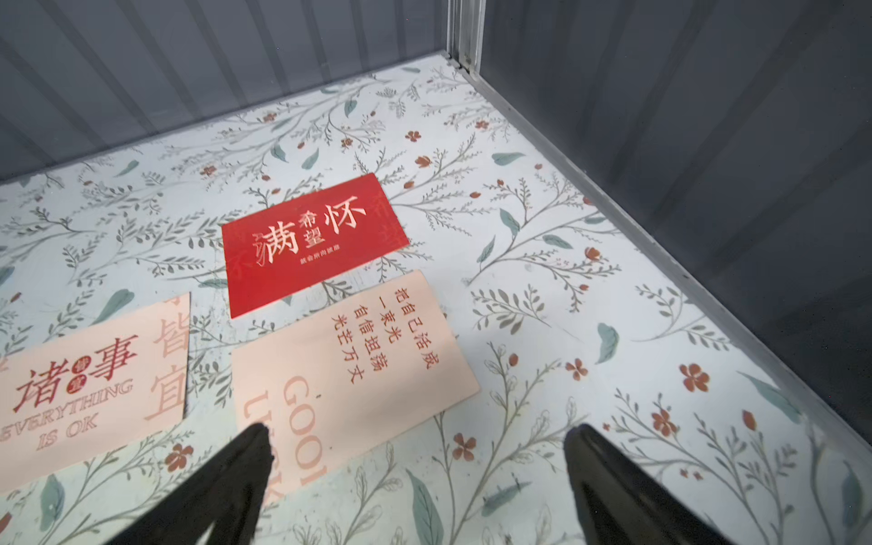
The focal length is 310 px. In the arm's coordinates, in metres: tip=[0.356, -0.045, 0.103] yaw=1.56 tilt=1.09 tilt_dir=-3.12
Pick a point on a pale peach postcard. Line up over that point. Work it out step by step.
Pale peach postcard: pixel (92, 390)
Spot straight below the gripper: (431, 469)
Offset right in the picture ≈ -0.223 m
Offset up in the picture ≈ 0.039 m
Picture right, in the arm's axes = (cos(yaw), sin(yaw)) = (cos(1.56), sin(1.56)) = (0.011, 1.000)
Picture up, in the arm's axes = (-sin(yaw), cos(yaw)) = (-1.000, 0.011)
Move = offset right · picture right + offset up · picture up = -0.223 · (0.011, 1.000) + 0.039 · (-1.000, 0.011) = (-0.041, -0.223) m
New position = tip + move = (0.356, -0.045) + (-0.041, -0.223) = (0.315, -0.268) m
Distance to move = √((-0.041)² + (-0.223)²) = 0.227 m
Lined up before moving (within 0.02 m)? 0.227 ≥ 0.02, so no
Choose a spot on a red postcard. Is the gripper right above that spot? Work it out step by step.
Red postcard: pixel (322, 233)
Spot straight below the gripper: (431, 469)
Offset right in the picture ≈ -0.093 m
Offset up in the picture ≈ 0.159 m
Picture right, in the arm's axes = (cos(yaw), sin(yaw)) = (cos(1.56), sin(1.56)) = (0.011, 1.000)
Picture up, in the arm's axes = (-sin(yaw), cos(yaw)) = (-1.000, 0.011)
Move = offset right · picture right + offset up · picture up = -0.093 · (0.011, 1.000) + 0.159 · (-1.000, 0.011) = (-0.160, -0.091) m
New position = tip + move = (0.356, -0.045) + (-0.160, -0.091) = (0.196, -0.136) m
Distance to move = √((-0.160)² + (-0.091)²) = 0.184 m
Lined up (within 0.02 m)? 0.184 ≥ 0.02, so no
